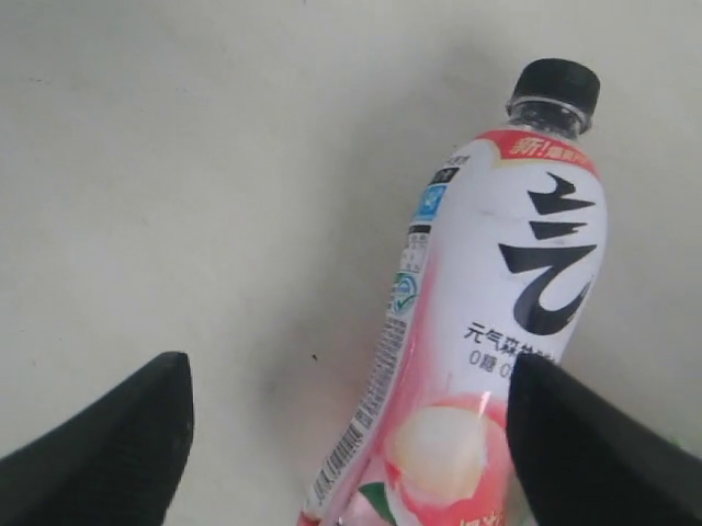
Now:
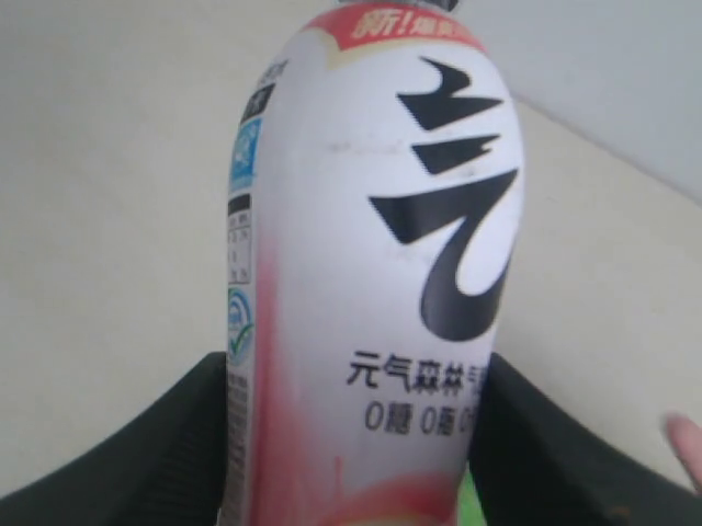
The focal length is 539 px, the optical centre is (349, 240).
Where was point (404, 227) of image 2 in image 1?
moved
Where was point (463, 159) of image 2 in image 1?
moved
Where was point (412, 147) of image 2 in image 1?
moved
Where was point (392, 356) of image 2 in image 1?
moved
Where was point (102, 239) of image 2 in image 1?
[149, 58]
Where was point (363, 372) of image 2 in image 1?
moved
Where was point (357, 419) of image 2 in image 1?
moved
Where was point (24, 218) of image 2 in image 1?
[50, 25]
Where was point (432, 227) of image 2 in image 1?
moved
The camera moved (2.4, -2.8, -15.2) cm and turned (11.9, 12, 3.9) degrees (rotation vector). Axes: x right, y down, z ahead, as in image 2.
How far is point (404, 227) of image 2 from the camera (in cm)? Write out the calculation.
Match in image 1: it moved, so can't triangulate
Depth by eye: about 8.2 cm
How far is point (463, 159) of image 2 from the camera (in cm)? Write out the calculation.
Match in image 1: it moved, so can't triangulate
Depth by eye: about 8.5 cm
